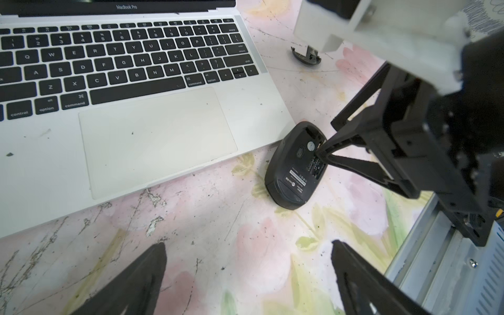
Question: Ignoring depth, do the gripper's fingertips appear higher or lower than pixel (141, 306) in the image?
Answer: The gripper's fingertips are higher in the image.

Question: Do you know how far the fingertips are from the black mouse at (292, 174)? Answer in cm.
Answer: The separation between the fingertips and the black mouse at (292, 174) measures 10.2cm.

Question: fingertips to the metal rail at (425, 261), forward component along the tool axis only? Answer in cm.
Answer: The approach-axis offset between the TCP and the metal rail at (425, 261) is 7.7cm.

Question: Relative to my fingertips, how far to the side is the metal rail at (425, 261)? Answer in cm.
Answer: To be in line with the metal rail at (425, 261), the fingertips should slide 22.2cm to the right.

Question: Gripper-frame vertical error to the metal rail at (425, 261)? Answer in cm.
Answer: In the wrist camera image, the vertical offset of the metal rail at (425, 261) from the gripper's pointing line is 12.6cm down.

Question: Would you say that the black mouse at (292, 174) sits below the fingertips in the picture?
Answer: No.

